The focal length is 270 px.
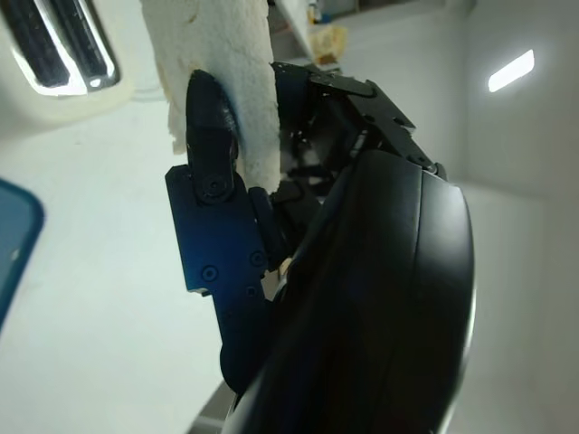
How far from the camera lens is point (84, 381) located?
382mm

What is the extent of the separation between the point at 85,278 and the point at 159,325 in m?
0.185

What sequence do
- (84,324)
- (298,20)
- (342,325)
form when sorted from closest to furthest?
(342,325)
(84,324)
(298,20)

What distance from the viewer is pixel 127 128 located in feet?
1.487

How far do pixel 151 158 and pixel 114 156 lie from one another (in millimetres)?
77

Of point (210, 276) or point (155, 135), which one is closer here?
point (210, 276)

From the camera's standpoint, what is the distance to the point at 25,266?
1.047 ft

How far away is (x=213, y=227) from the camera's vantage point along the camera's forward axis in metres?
0.075

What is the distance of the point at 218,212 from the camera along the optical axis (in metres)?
0.076

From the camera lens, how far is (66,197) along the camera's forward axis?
1.198 ft

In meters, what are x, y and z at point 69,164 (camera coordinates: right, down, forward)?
(-0.287, -0.066, 0.368)

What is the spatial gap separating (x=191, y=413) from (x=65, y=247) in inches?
18.87

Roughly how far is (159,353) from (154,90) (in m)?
0.499

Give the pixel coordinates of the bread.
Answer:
(231, 64)

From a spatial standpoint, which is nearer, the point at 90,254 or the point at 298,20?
the point at 90,254

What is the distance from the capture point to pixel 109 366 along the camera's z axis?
41.9 centimetres

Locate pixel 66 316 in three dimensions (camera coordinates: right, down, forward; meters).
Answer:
(-0.287, 0.141, 0.362)

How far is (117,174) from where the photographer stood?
436 mm
